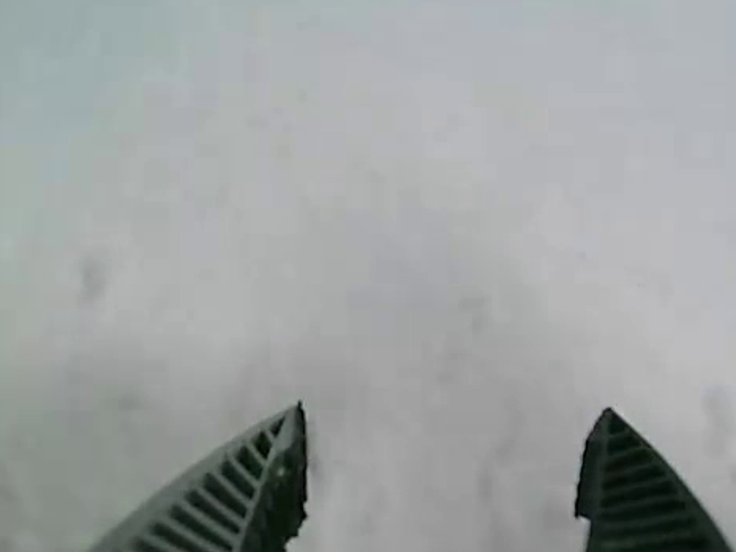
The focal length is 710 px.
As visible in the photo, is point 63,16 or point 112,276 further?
point 63,16

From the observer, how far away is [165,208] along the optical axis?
21.5 centimetres

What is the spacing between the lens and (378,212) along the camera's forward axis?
22.4cm

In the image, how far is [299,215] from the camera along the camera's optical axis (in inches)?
8.66

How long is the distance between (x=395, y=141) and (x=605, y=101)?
0.260 ft

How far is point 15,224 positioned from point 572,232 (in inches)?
6.68

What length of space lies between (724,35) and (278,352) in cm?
21.4

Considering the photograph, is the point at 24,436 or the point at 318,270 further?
the point at 318,270

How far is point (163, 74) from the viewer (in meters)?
0.24

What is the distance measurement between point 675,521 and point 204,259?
0.15 m

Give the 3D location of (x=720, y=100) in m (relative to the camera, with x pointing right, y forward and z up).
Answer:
(0.128, 0.264, 0.064)

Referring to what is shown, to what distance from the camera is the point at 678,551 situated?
0.316ft

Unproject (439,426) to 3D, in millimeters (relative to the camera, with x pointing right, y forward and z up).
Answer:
(20, 194, -41)

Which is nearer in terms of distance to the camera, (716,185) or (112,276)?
(112,276)

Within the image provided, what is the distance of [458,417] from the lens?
0.20 meters

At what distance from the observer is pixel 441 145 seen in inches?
9.43

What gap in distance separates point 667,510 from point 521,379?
0.10m

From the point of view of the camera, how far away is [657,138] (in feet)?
0.83

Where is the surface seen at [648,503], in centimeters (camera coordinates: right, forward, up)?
(4.0, 10.4, -3.3)

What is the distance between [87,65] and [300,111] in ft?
0.24

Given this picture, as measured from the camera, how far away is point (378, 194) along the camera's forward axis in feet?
0.75
